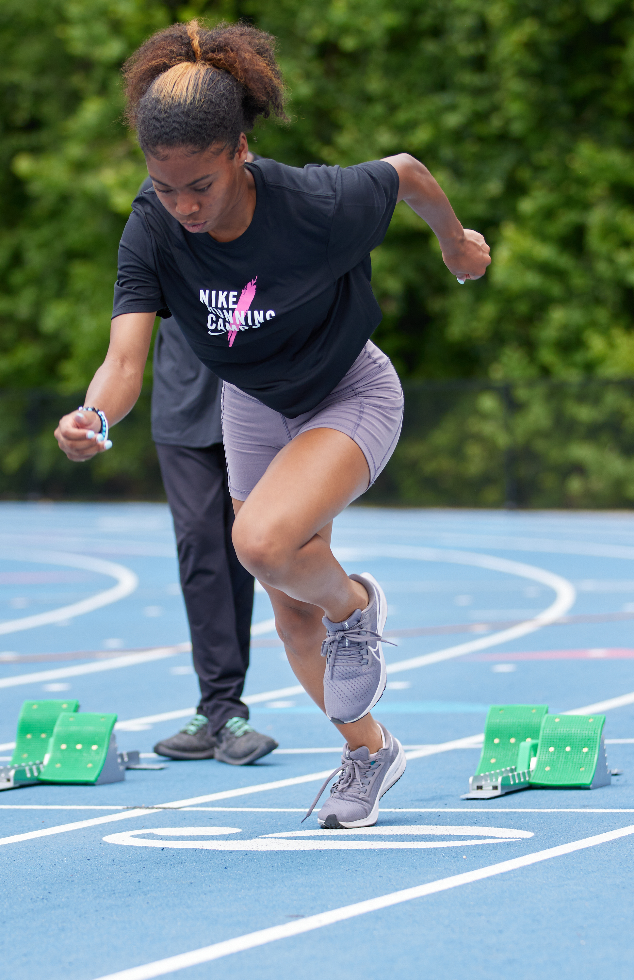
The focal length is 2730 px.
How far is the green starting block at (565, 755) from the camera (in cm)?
860.9
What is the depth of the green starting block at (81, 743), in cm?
938.3
